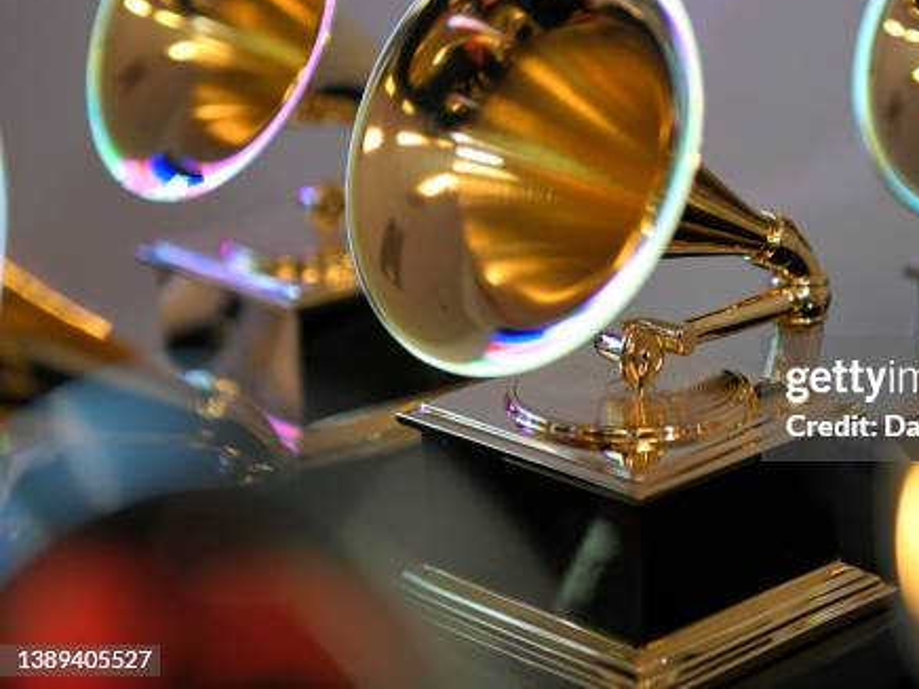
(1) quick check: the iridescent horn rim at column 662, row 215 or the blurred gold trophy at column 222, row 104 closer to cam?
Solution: iridescent horn rim
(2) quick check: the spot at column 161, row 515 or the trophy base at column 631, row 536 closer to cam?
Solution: trophy base at column 631, row 536
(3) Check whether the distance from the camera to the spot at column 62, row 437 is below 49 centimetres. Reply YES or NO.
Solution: NO.
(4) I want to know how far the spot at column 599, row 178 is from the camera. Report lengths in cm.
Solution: 83.2
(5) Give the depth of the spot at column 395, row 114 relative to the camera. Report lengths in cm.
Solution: 84.9
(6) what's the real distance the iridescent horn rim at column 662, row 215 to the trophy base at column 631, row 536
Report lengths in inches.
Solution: 4.1
